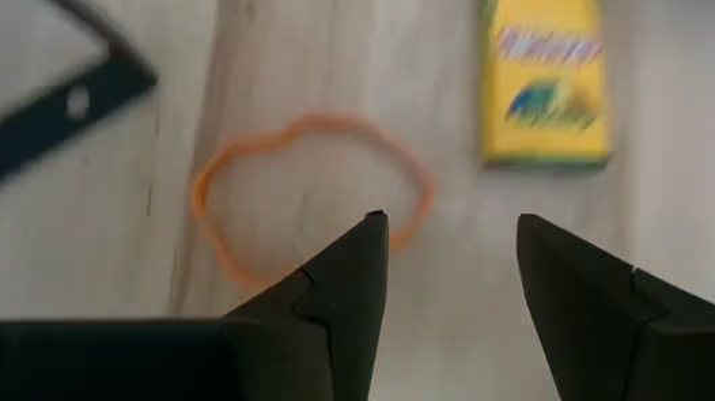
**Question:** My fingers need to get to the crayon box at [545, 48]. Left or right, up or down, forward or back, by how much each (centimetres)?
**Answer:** 2.9 cm to the right; 4.2 cm up; 4.0 cm forward

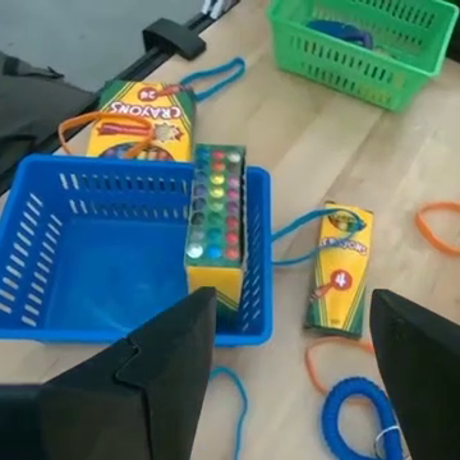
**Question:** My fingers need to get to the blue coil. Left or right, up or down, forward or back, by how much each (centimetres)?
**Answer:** 4.9 cm to the right; 13.6 cm down; 10.2 cm forward

